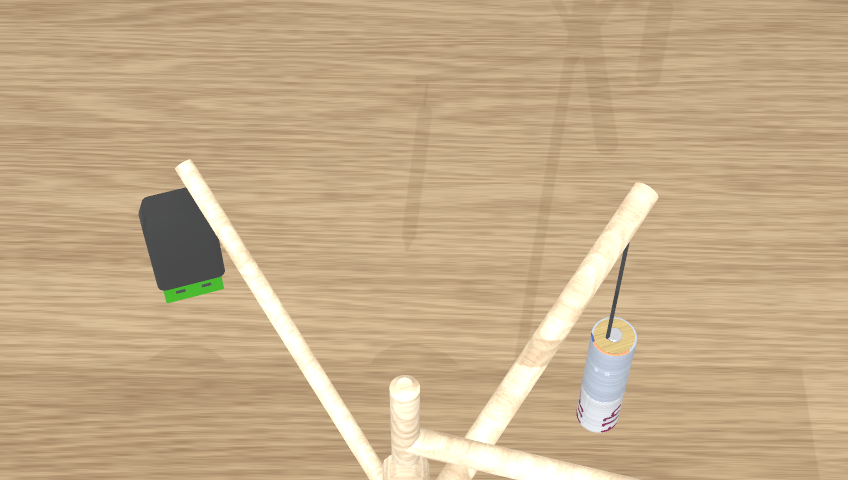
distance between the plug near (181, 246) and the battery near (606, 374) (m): 0.19
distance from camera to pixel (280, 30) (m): 1.95
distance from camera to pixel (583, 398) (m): 0.60
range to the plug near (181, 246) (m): 0.47
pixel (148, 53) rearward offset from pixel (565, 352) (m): 0.27
